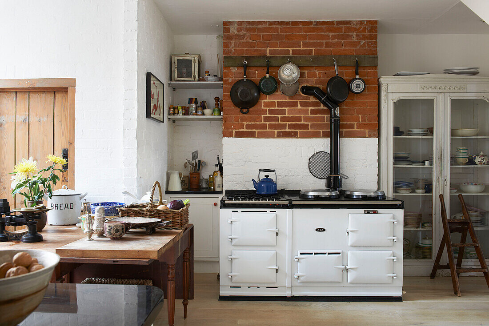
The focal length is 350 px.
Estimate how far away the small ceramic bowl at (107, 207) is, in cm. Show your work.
Edges: (90, 205), (125, 205)
Real size: about 25.6 cm
Size in pixels = 125 - 90 = 35 px
Distance = focal length * real size / size in pixels = 350 * 25.6 / 35 = 256.0 cm
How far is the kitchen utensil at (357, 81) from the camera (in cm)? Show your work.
Edges: (358, 60), (349, 90)
Real size: about 31.2 cm
Size in pixels = sqrt((358 - 349)^2 + (90 - 60)^2) = 31 px
Distance = focal length * real size / size in pixels = 350 * 31.2 / 31 = 352.3 cm
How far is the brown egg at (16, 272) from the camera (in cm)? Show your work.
Edges: (5, 276), (29, 271)
Real size: about 5.3 cm
Size in pixels = sqrt((29 - 5)^2 + (276 - 271)^2) = 25 px
Distance = focal length * real size / size in pixels = 350 * 5.3 / 25 = 74.2 cm
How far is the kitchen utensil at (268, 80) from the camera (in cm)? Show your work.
Edges: (269, 60), (259, 90)
Real size: about 31.8 cm
Size in pixels = sqrt((269 - 259)^2 + (90 - 60)^2) = 32 px
Distance = focal length * real size / size in pixels = 350 * 31.8 / 32 = 347.8 cm
